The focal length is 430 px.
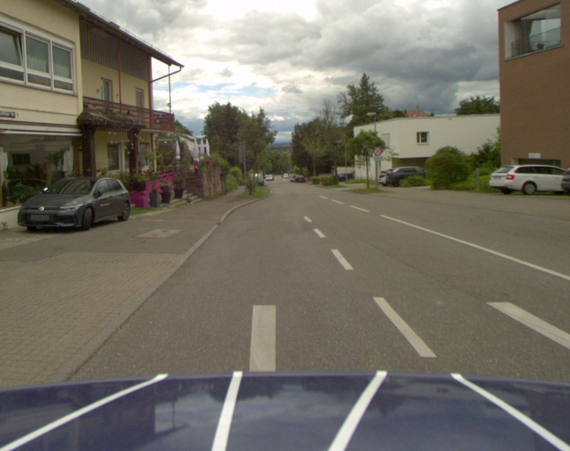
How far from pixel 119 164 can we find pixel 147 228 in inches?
394

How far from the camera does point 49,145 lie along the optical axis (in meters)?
13.0

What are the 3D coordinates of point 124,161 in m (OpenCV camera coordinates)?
(-8.36, -3.25, 20.88)

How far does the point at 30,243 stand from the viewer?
31.8ft

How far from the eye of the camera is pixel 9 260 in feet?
25.7

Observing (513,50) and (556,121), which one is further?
(513,50)

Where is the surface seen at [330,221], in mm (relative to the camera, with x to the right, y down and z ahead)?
(1289, -171, 13457)

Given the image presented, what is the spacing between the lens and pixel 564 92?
24.1 meters

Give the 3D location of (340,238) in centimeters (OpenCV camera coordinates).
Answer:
(119, 25, 1020)

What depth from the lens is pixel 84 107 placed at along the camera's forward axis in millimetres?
14373

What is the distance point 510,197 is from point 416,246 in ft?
46.5

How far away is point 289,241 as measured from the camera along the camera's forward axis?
10.0 meters

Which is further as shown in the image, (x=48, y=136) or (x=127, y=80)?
(x=127, y=80)

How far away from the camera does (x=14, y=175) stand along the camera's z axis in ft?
49.1

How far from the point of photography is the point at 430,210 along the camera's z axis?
56.0 feet

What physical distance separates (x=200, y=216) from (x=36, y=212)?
677cm

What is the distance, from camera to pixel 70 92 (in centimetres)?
1379

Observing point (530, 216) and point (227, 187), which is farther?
point (227, 187)

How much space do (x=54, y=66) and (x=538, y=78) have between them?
84.4ft

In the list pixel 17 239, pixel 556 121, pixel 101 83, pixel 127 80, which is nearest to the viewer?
pixel 17 239

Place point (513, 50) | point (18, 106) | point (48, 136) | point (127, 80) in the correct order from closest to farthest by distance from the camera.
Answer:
point (18, 106) < point (48, 136) < point (127, 80) < point (513, 50)

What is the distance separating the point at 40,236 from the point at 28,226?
2.28 ft

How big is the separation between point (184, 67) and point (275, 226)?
15.6 m
